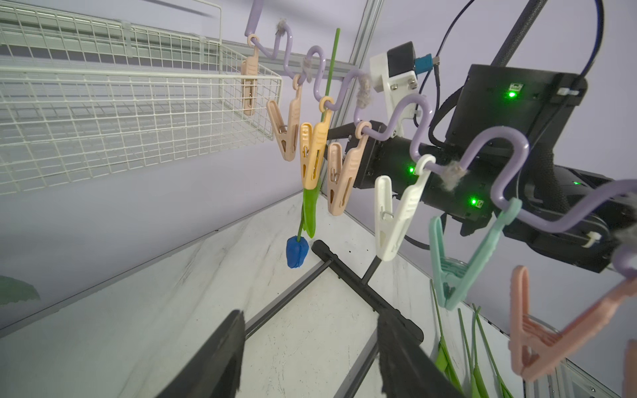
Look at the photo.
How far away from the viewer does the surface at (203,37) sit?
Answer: 31.6 cm
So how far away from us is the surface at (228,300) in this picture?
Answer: 45.2 cm
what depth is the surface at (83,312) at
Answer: 37.2 cm
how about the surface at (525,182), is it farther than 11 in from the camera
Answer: No
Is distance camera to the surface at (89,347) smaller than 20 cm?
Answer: No
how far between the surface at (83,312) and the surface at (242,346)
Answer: 46.8 cm
